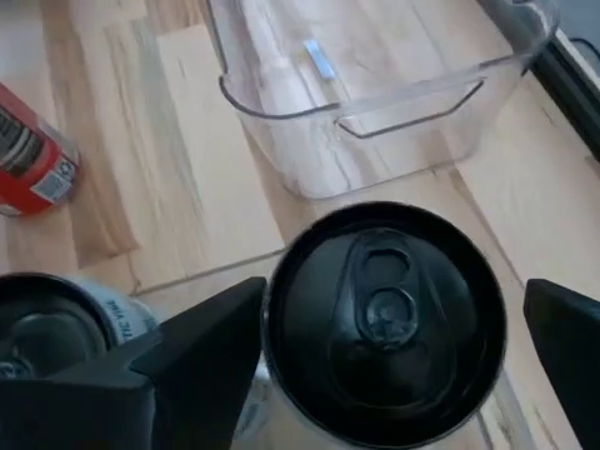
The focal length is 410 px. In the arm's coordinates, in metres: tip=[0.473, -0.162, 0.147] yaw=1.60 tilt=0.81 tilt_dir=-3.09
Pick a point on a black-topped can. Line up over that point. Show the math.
Black-topped can: pixel (383, 311)
Where the gripper would land: (397, 297)
Error right in the image ≈ -0.004 m
Error up in the image ≈ -0.006 m
Image right, in the arm's axes = (cos(yaw), sin(yaw)) = (cos(1.60), sin(1.60)) = (-0.029, 1.000)
Image up, in the arm's axes = (-sin(yaw), cos(yaw)) = (-1.000, -0.029)
Move = error right × image right + error up × image up = -0.004 × (-0.029, 1.000) + (-0.006) × (-1.000, -0.029) = (0.006, -0.004) m
Target = tip + move = (0.473, -0.162) + (0.006, -0.004) = (0.479, -0.166) m
Distance to move = √(0.006² + (-0.004)²) = 0.007 m
Already lined up (within 0.02 m)? 0.007 < 0.02, so yes
